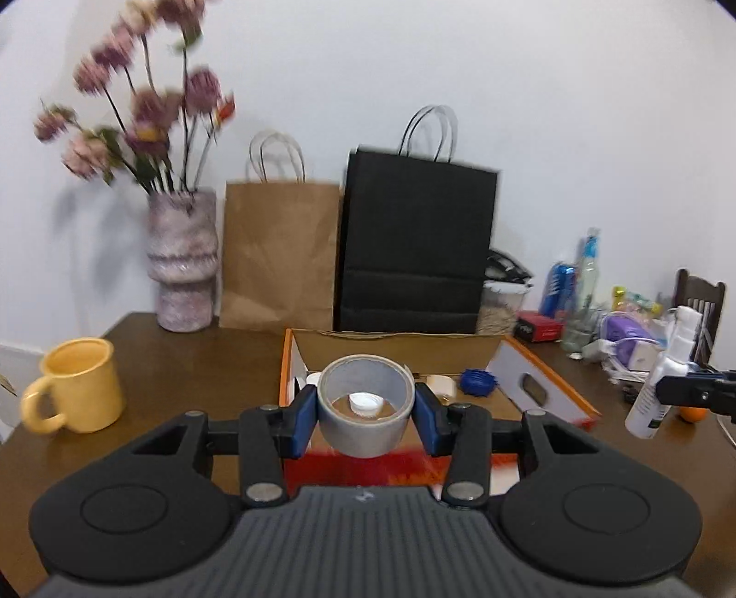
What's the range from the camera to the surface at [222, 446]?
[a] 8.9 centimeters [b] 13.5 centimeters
a

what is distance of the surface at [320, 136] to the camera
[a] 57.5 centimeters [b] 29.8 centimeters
a

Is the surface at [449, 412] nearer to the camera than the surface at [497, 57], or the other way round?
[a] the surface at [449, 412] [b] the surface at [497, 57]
a

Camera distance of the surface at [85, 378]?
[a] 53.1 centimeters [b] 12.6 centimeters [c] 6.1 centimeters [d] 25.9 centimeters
d

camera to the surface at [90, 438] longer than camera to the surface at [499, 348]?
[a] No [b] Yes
a

